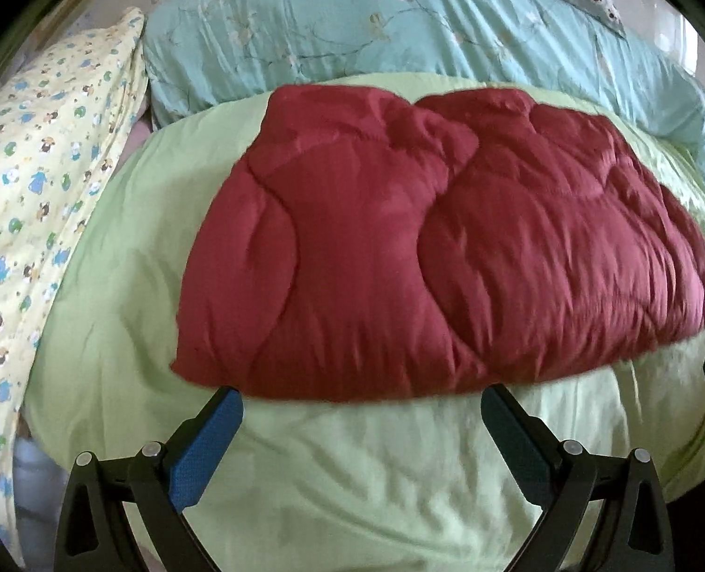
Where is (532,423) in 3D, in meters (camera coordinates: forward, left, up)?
(0.070, -0.055, -0.042)

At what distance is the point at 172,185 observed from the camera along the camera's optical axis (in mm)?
393

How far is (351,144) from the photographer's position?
206mm

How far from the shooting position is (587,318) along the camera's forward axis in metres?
0.12

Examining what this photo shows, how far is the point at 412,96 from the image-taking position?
456mm

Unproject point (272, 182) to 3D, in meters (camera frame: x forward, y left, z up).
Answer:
(0.197, 0.058, 0.075)

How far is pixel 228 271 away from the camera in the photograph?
0.536ft

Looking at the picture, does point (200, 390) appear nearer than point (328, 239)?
No

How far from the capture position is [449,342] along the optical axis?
0.13 m

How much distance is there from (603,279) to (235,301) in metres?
0.21

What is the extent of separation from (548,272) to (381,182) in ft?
0.37

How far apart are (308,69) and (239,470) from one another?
671mm

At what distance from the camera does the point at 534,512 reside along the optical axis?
132 mm

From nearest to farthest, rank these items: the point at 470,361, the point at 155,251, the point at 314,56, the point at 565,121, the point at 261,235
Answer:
the point at 470,361 → the point at 261,235 → the point at 565,121 → the point at 155,251 → the point at 314,56

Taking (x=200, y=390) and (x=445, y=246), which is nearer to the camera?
(x=445, y=246)

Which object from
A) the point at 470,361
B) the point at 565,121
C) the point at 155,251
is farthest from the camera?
the point at 155,251

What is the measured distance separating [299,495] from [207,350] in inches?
4.73

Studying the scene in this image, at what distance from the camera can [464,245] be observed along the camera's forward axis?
0.14 metres

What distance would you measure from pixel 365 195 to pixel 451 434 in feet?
0.56

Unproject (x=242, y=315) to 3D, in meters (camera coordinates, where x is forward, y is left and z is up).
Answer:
(0.150, 0.060, -0.016)

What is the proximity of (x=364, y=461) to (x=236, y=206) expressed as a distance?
0.665 feet

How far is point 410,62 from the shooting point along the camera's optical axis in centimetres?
47.7

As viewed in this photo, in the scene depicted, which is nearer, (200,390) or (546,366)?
(546,366)
